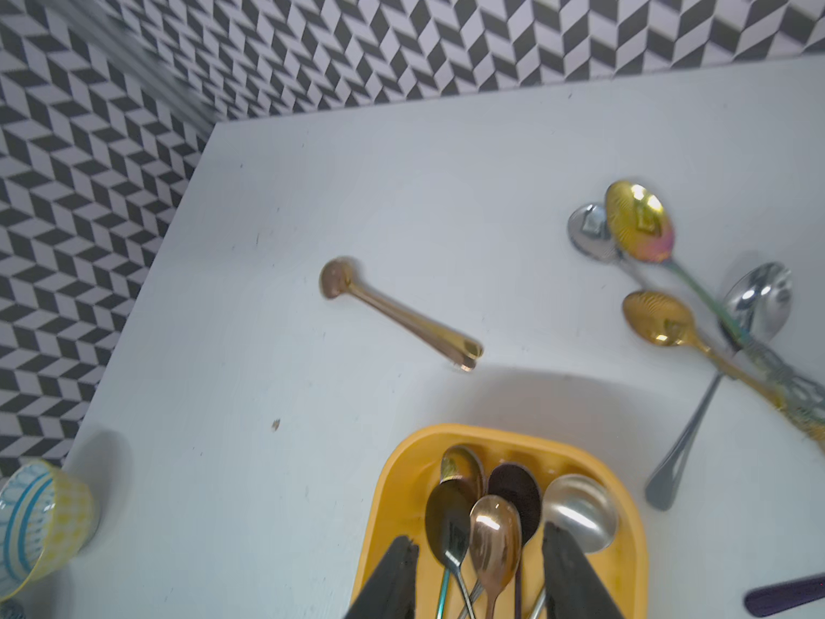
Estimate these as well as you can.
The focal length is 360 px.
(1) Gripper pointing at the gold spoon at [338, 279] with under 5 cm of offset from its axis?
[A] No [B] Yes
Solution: A
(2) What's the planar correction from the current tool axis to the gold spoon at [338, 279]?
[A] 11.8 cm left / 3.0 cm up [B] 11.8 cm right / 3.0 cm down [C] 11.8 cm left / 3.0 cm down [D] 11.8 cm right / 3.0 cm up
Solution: C
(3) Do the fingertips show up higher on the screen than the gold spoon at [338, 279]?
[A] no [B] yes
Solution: A
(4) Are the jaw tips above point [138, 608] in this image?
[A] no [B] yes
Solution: B
